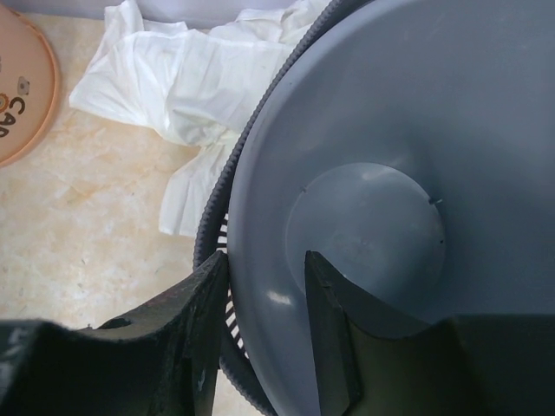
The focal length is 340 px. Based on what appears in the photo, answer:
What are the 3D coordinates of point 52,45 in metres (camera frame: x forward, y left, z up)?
(0.476, 0.319, 0.235)

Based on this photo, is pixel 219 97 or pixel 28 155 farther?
pixel 28 155

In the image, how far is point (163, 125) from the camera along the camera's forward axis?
1.378ft

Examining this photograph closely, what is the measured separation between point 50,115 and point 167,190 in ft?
0.662

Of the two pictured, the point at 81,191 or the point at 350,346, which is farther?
the point at 81,191

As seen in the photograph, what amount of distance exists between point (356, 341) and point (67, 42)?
0.583 metres

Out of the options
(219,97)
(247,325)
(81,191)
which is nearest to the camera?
(247,325)

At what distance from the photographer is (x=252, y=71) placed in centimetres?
40.6

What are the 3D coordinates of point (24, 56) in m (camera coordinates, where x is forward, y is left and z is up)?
(0.411, 0.309, 0.189)

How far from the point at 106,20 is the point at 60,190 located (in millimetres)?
239

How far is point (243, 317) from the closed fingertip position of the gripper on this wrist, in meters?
0.028

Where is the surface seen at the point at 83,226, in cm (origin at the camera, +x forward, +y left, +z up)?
(45.3, 26.0, -2.1)

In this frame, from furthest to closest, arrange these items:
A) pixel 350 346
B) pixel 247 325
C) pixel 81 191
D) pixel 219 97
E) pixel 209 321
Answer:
pixel 81 191 > pixel 219 97 > pixel 247 325 > pixel 209 321 > pixel 350 346

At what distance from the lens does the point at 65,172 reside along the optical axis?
1.507ft

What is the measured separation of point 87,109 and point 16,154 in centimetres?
10.9

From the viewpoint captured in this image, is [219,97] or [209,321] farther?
[219,97]

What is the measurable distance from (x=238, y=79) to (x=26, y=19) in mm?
319

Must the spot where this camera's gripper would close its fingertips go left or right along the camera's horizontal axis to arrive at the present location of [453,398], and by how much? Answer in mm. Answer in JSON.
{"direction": "right", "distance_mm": 22}

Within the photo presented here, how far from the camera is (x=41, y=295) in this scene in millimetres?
445

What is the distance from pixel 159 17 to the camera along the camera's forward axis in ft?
1.504

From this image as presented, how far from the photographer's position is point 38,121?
0.445 metres

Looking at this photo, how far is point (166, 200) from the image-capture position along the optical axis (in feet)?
1.422

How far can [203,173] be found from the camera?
41.6cm

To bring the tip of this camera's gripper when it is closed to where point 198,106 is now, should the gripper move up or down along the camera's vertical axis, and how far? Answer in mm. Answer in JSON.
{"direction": "up", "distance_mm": 142}

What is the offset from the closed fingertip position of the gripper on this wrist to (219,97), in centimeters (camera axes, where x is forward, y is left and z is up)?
(25.5, 6.5, 15.5)

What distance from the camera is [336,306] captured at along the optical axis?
85mm
